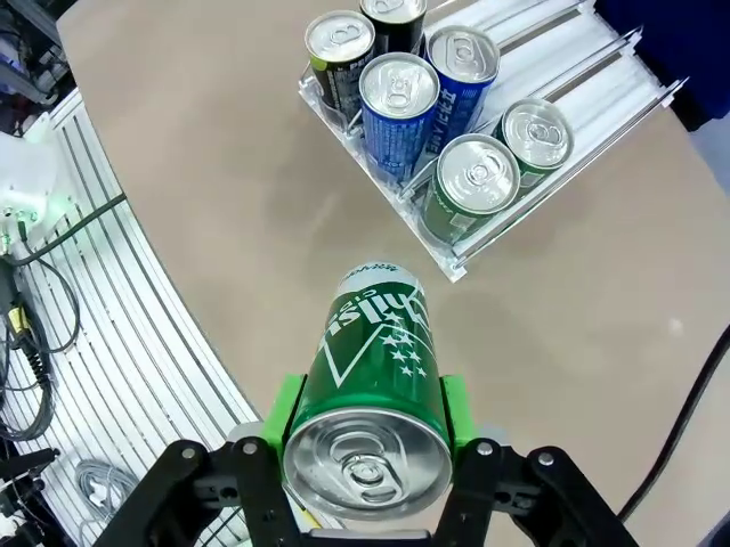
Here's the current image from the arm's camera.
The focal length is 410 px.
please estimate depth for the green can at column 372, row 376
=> around 112 mm
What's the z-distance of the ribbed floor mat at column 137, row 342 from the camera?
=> around 522 mm
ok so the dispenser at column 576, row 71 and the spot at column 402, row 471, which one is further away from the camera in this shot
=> the dispenser at column 576, row 71
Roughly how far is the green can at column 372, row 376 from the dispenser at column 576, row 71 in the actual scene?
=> around 445 mm
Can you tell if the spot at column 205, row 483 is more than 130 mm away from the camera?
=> no
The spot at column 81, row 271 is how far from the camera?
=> around 534 mm
